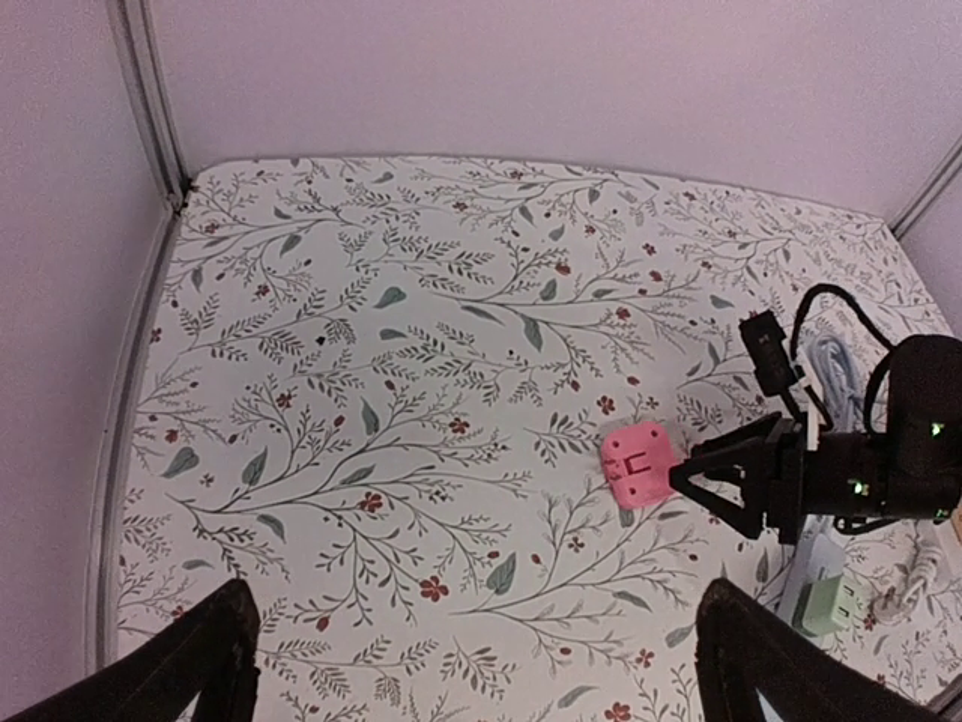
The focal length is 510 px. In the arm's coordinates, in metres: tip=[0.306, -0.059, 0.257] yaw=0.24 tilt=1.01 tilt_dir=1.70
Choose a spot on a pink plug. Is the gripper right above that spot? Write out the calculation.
Pink plug: at (636, 452)
Going straight down, the gripper lands at: (411, 635)
Gap right in the image ≈ 0.169 m
Gap up in the image ≈ 0.138 m
Image right, in the arm's axes = (cos(yaw), sin(yaw)) = (cos(0.24), sin(0.24)) = (0.971, 0.238)
Image up, in the arm's axes = (-sin(yaw), cos(yaw)) = (-0.238, 0.971)
Move = gap right × image right + gap up × image up = 0.169 × (0.971, 0.238) + 0.138 × (-0.238, 0.971) = (0.131, 0.174) m
New position = tip + move = (0.306, -0.059) + (0.131, 0.174) = (0.437, 0.115) m
Distance to move = √(0.131² + 0.174²) = 0.218 m
Lined up (within 0.02 m)? 0.218 ≥ 0.02, so no
